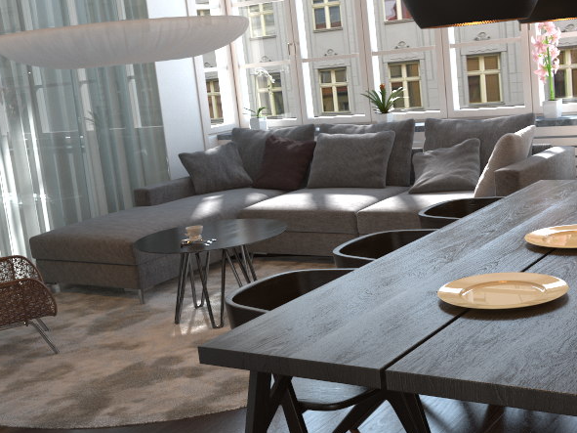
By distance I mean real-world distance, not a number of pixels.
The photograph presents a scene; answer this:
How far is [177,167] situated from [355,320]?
510 cm

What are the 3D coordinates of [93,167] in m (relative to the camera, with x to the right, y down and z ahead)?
(-1.43, -0.36, 6.51)

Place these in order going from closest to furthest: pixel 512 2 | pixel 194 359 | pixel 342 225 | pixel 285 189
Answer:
pixel 512 2
pixel 194 359
pixel 342 225
pixel 285 189

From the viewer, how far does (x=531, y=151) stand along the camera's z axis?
5610 mm

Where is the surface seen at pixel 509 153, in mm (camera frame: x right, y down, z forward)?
(1298, -368, 4997)

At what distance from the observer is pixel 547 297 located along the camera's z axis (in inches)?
87.5

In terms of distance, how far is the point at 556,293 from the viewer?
2.24 metres

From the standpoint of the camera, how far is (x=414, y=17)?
2150 mm

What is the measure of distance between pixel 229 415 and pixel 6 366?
1.52 meters

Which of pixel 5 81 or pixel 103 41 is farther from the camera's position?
pixel 5 81

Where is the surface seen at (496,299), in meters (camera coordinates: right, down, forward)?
(0.56, 0.22, 2.29)

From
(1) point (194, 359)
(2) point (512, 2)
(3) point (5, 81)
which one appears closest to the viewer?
(2) point (512, 2)

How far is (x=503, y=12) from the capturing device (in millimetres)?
2028

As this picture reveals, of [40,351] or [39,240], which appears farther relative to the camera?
[39,240]

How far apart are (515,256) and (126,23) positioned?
8.46 ft

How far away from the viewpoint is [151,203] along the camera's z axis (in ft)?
21.3

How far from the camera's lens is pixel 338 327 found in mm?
2220

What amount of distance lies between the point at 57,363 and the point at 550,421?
8.16 feet

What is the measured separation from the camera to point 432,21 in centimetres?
209

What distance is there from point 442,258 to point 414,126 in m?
3.47

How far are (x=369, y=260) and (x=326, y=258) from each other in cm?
303

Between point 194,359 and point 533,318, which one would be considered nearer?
point 533,318

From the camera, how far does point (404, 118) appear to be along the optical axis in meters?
6.82
